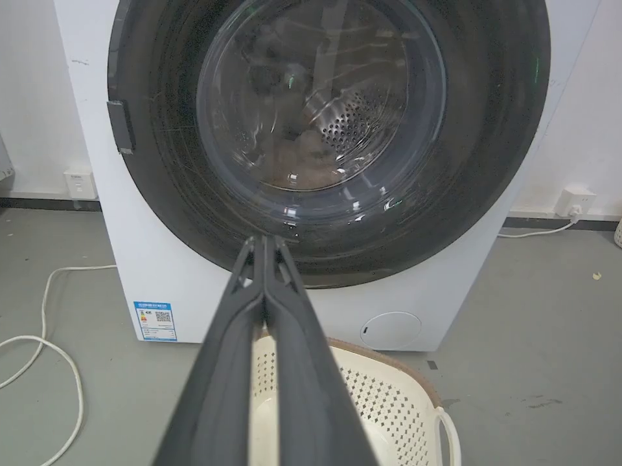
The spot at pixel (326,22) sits 0.36 m from the camera.
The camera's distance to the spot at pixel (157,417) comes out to 0.52 m.
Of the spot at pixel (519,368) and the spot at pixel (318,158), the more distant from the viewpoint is the spot at pixel (519,368).
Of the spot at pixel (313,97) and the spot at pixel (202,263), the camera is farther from the spot at pixel (202,263).
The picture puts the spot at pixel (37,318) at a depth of 0.65 m.
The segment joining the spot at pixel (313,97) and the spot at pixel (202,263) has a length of 0.31 m.
